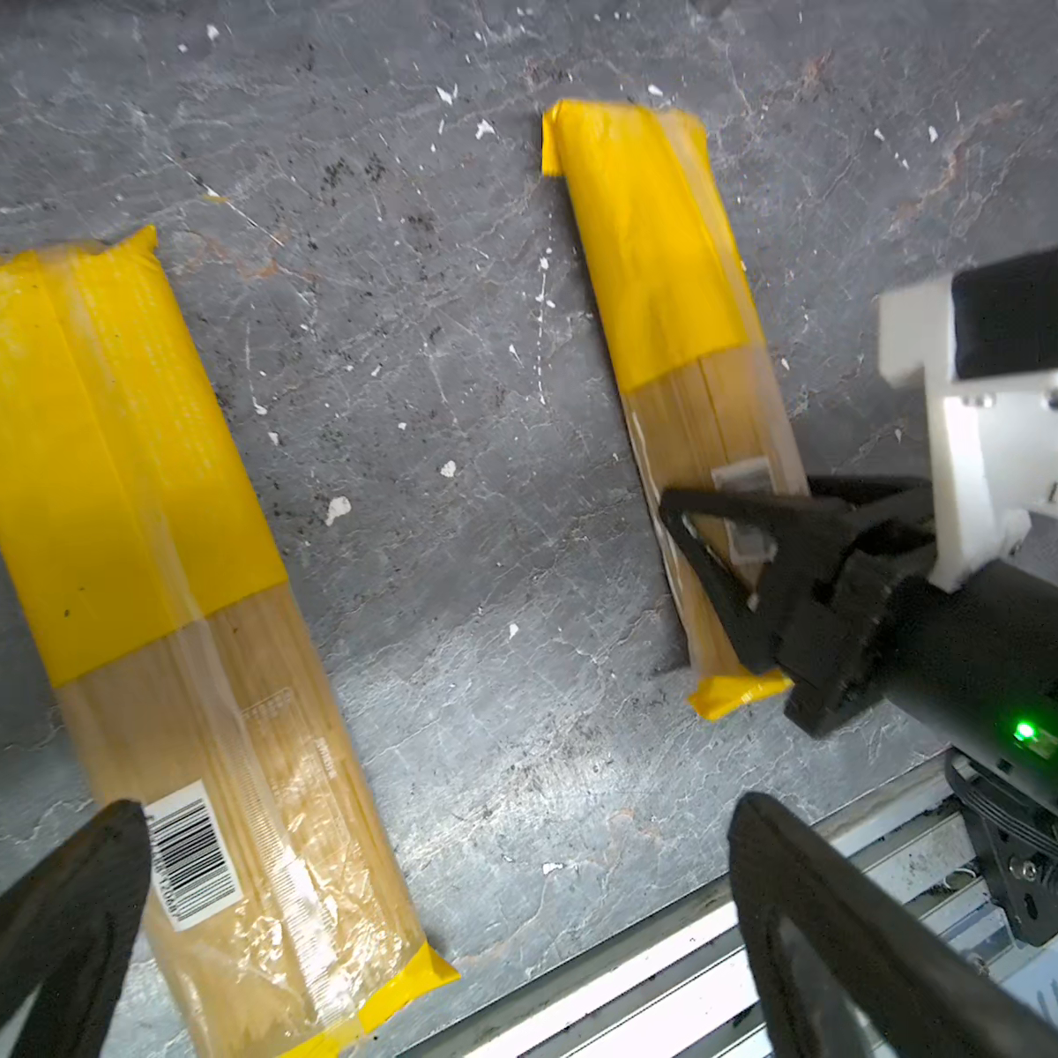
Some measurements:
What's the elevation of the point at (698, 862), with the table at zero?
Approx. 0.0 inches.
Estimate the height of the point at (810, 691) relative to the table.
Approx. 3.1 inches.
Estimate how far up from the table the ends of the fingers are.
Approx. 5.9 inches.
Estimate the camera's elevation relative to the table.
Approx. 9.8 inches.
